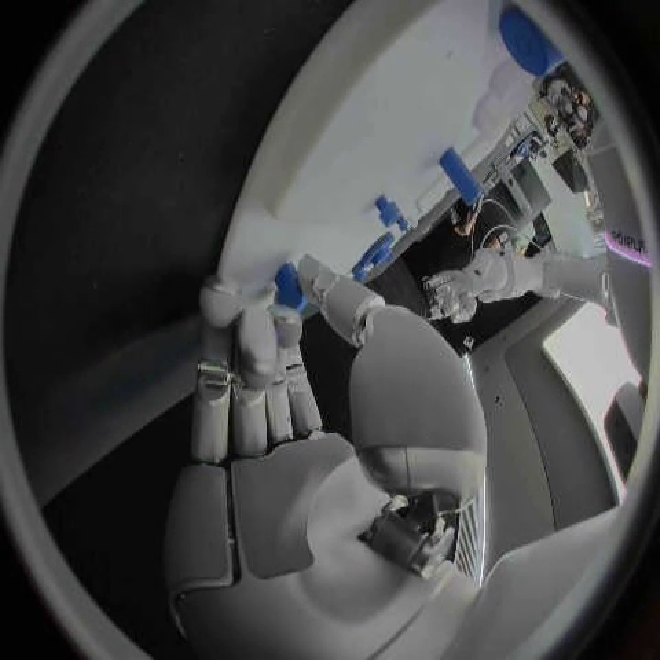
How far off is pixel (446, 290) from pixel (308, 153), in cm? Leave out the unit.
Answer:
41.2
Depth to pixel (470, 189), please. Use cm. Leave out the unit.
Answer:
9.7
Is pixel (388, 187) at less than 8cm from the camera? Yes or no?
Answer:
No
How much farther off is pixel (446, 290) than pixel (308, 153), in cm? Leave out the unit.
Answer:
30.7
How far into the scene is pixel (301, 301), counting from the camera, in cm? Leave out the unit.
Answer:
11.8
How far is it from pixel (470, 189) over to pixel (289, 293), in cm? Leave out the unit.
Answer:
14.9
